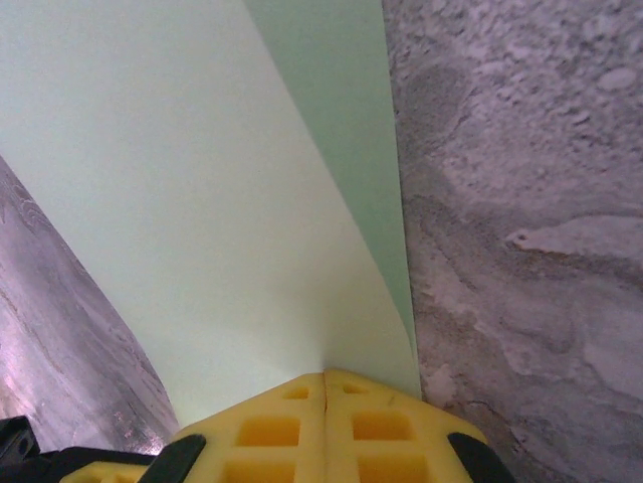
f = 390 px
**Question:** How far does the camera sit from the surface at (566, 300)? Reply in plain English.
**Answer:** Seen from the camera, the surface at (566, 300) lies at a depth of 0.058 metres.

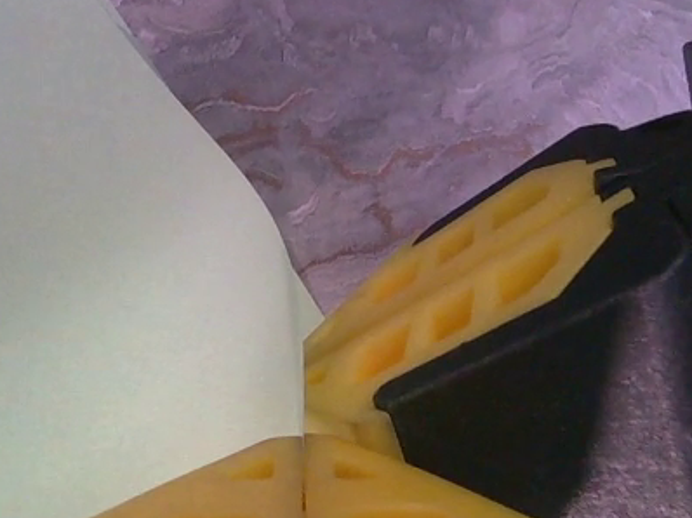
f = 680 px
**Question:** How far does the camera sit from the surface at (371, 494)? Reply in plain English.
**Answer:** Seen from the camera, the surface at (371, 494) lies at a depth of 0.075 metres.

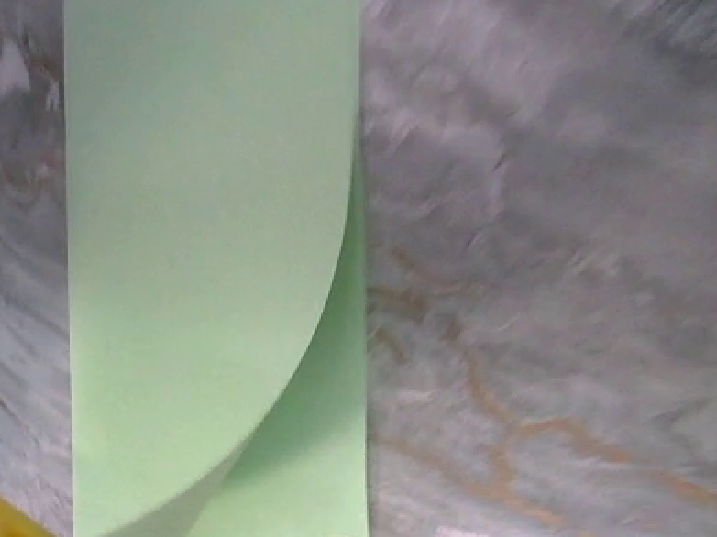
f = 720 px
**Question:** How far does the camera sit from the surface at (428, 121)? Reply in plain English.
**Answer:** Seen from the camera, the surface at (428, 121) lies at a depth of 0.136 metres.

